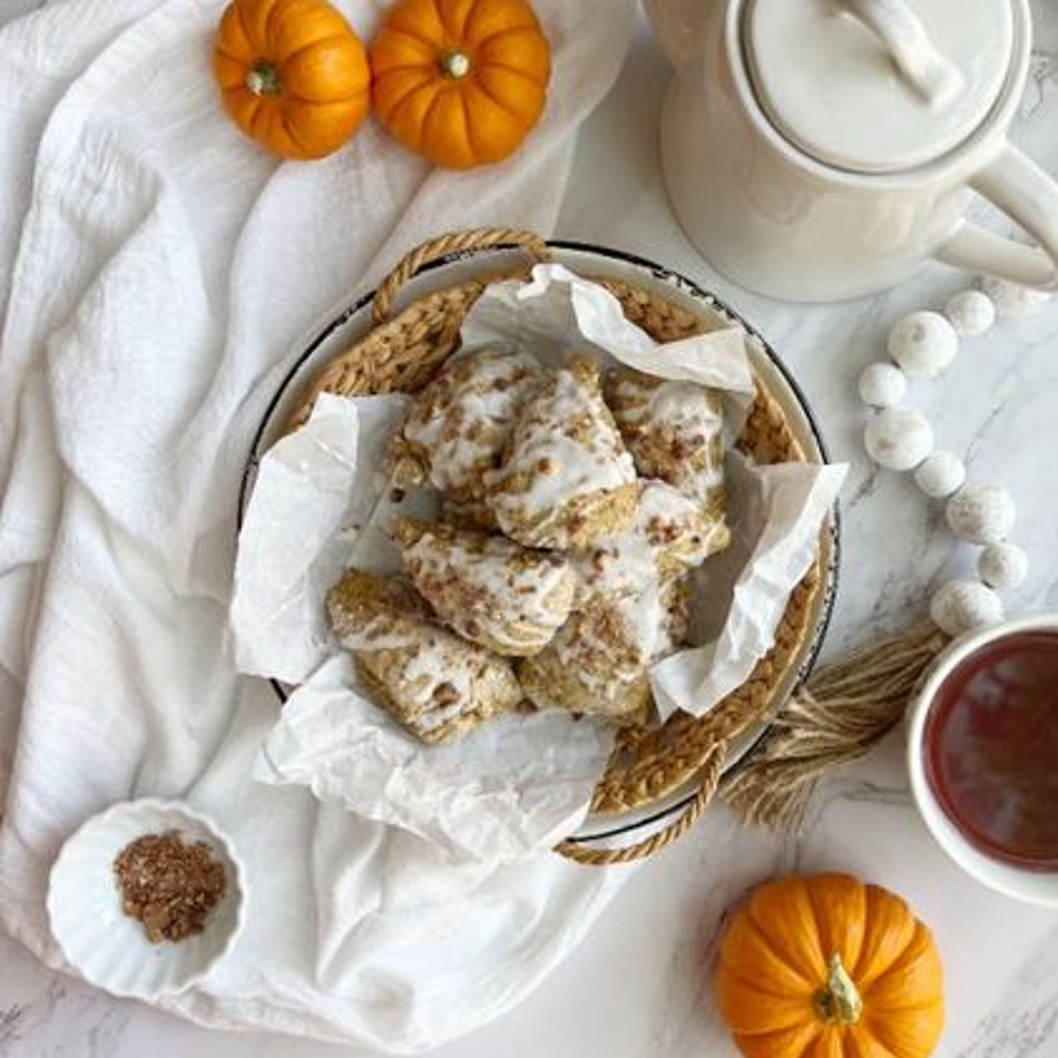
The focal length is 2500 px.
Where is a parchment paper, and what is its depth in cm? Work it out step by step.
Position in the image: (348, 526)
Opposite edges: (257, 772), (750, 400)
Apparent size = sqrt((750 - 257)**2 + (772 - 400)**2) = 618 px
True size ~ 21.4 cm
Depth = focal length * true size / apparent size = 2500 * 21.4 / 618 = 86.6 cm
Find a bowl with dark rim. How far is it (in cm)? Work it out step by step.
Position in the image: (639, 277)
Opposite edges: (408, 282), (815, 659)
Apparent size = sqrt((815 - 408)**2 + (659 - 282)**2) = 555 px
True size ~ 19.6 cm
Depth = focal length * true size / apparent size = 2500 * 19.6 / 555 = 88.3 cm
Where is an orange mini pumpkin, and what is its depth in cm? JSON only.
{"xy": [830, 988], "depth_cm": 88.3}
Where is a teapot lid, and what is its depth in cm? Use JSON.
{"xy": [880, 31], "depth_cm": 74.5}
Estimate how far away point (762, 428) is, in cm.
87.4
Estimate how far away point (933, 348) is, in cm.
91.3
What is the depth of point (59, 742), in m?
0.910
